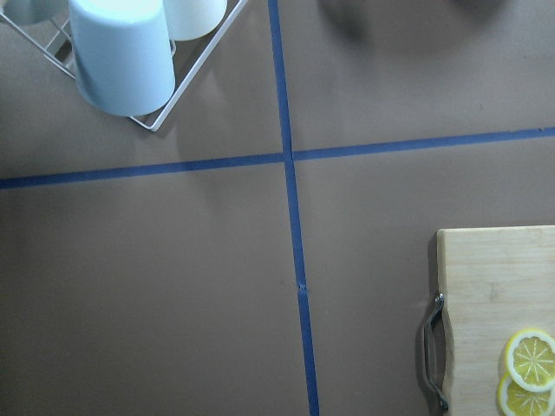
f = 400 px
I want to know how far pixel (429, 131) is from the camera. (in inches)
about 16.5 inches
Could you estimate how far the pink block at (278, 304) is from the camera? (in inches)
The camera can't see the pink block from here.
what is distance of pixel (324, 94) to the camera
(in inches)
about 16.4 inches
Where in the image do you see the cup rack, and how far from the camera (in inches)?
(158, 121), 15.9 inches
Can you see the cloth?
nope
